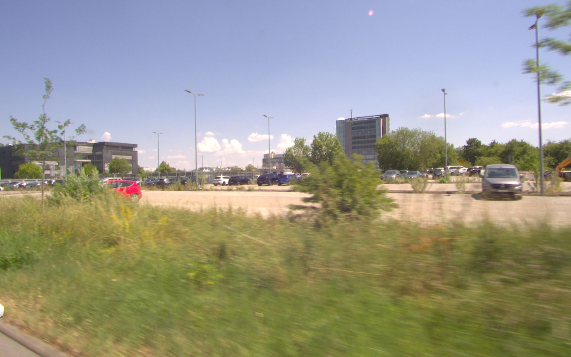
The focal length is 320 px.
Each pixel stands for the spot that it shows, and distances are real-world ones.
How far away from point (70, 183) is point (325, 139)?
168ft

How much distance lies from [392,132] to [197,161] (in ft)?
120

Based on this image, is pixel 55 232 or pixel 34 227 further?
pixel 34 227

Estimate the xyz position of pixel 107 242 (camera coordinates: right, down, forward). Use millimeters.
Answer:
(-3451, 1188, 6362)

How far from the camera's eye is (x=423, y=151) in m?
57.1

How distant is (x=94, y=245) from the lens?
6.56m

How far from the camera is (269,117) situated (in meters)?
50.8

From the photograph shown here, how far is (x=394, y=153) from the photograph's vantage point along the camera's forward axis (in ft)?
180

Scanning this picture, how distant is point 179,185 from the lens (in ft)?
118

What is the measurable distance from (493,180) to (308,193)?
1371cm

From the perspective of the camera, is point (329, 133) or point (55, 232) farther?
point (329, 133)

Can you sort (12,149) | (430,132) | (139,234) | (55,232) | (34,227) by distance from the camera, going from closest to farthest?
1. (139,234)
2. (55,232)
3. (34,227)
4. (12,149)
5. (430,132)

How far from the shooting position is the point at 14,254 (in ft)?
17.6

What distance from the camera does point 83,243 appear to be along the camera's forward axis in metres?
6.83

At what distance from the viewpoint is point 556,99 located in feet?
13.0

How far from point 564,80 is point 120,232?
306 inches

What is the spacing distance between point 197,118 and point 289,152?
111 ft

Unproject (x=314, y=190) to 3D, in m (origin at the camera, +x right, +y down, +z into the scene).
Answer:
(0.75, 0.30, 8.03)

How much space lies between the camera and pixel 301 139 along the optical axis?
6643 cm

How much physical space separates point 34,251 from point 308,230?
16.0ft

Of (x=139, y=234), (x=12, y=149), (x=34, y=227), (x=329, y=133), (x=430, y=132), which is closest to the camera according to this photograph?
(x=139, y=234)

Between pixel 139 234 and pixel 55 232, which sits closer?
pixel 139 234

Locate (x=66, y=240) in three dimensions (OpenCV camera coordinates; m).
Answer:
(-4.77, 1.30, 7.16)
